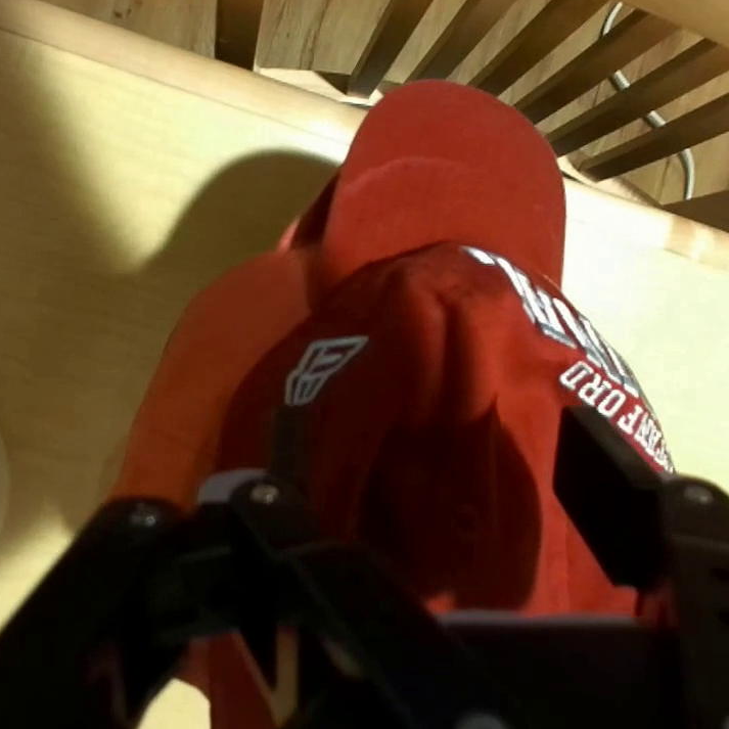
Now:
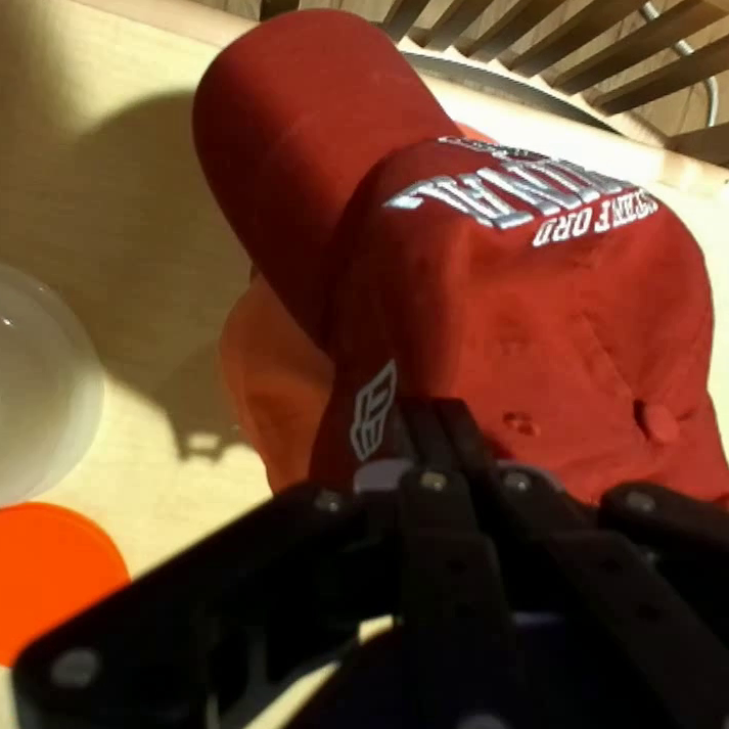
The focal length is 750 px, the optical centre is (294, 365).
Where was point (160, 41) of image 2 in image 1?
[89, 73]
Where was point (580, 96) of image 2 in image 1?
[566, 159]
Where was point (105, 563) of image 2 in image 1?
hidden
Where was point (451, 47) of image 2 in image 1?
hidden
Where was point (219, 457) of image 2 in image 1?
hidden
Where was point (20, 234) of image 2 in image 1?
out of view
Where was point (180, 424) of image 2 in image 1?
hidden
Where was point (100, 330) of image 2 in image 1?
[10, 413]
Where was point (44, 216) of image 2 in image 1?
out of view
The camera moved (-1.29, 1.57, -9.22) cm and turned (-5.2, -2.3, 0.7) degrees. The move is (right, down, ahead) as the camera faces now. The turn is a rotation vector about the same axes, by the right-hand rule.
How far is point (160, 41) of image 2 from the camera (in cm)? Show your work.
Match in image 1: (89, 73)
Lens distortion: small
Corrected for the turn = (89, 73) rotated by (5.2, 2.3, -0.7) degrees = (109, -2)
Shift in x = 109 - 160 = -51 px
Pixels from centre = 109 - 294 = -185 px
Depth = (focal length × move right - pixels from centre × move ahead) / shift = (750 × (-1.29) - (-185) × (-9.22)) / (-51) = (-967.5 - 1705.7) / (-51) = -2673.2 / (-51) = 52.4 cm
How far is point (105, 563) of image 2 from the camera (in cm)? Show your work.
Match in image 1: hidden, so can't triangulate
Estimated depth ≈ 61.4 cm
